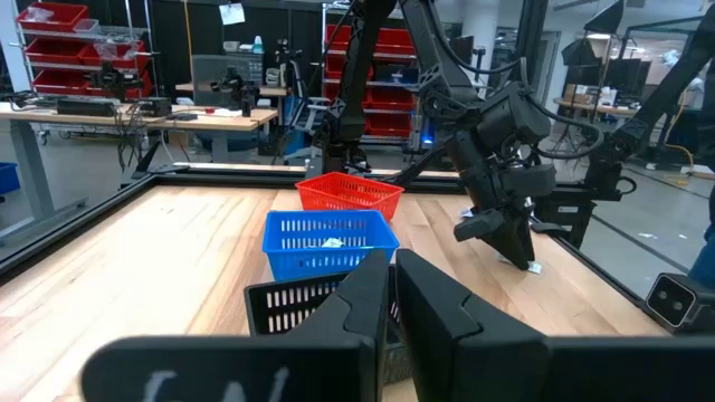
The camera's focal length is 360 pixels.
Input: Which would the camera see as farther away: the point at 495,132 or the point at 409,194? Use a full sentence.
Output: Between the point at 409,194 and the point at 495,132, the one that lies farther from the camera is the point at 409,194.
Input: the camera and the point at 177,56 less than 7 metres apart? (yes/no)
Output: Yes.
Input: Let me know the depth of the point at 156,202. Use m. Use a full sentence.
Output: The point at 156,202 sits 0.66 metres from the camera.
Input: Which of these two is further from the camera: the point at 75,30, the point at 126,86? Use a full sentence.
Output: Between the point at 75,30 and the point at 126,86, the greater distance from the camera belongs to the point at 75,30.
Input: Give me the range from the camera to the point at 617,249. Use m. Use a full sentence.
Output: The distance from the camera to the point at 617,249 is 2.81 metres.
Input: how far apart the point at 126,86 and the point at 495,132
Use m. Use a full sentence.
Output: The estimated distance from the point at 495,132 to the point at 126,86 is 2.85 metres.
